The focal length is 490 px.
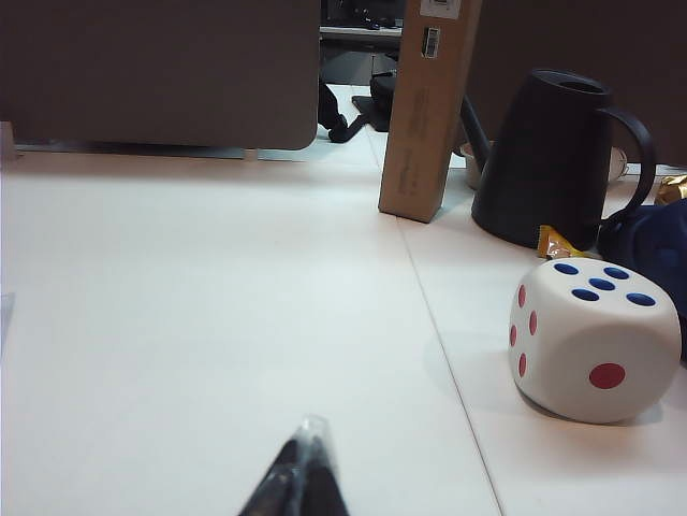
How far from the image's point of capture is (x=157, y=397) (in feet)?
1.050

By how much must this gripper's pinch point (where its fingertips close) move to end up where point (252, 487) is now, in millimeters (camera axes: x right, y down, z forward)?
(-44, 88, 171)

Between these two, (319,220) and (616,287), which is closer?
(616,287)

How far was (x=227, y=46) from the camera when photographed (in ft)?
2.165

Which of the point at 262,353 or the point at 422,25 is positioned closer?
the point at 262,353

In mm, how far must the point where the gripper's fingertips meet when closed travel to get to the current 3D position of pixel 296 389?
247

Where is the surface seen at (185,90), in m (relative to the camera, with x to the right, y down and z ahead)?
(-0.230, -0.232, 0.687)

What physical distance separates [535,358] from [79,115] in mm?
683

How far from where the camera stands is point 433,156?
1.873 ft

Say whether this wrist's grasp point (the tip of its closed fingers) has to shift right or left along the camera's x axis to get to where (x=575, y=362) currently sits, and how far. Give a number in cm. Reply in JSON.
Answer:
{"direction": "right", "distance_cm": 14.9}

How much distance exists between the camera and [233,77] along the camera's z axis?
0.683m

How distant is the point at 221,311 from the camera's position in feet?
1.349

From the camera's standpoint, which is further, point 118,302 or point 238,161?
point 238,161

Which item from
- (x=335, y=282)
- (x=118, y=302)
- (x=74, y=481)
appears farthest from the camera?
(x=335, y=282)

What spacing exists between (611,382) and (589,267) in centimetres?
8.1

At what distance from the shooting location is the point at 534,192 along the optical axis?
0.547 meters

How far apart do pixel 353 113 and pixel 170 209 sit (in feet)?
2.131

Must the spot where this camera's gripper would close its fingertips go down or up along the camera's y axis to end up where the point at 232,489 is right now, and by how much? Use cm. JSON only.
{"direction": "down", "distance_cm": 8.8}

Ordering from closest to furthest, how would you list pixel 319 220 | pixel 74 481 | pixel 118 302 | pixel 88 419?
pixel 74 481, pixel 88 419, pixel 118 302, pixel 319 220

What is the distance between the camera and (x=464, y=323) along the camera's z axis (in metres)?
0.421

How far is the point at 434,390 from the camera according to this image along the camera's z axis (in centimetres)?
34.4

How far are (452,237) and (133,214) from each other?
14.67 inches

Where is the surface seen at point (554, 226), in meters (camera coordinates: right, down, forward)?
(0.228, -0.033, 0.545)

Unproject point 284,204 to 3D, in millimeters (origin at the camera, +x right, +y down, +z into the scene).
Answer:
(-83, -66, 627)

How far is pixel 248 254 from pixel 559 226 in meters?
0.342

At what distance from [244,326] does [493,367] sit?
0.647 ft

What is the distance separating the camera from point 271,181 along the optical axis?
2.303 ft
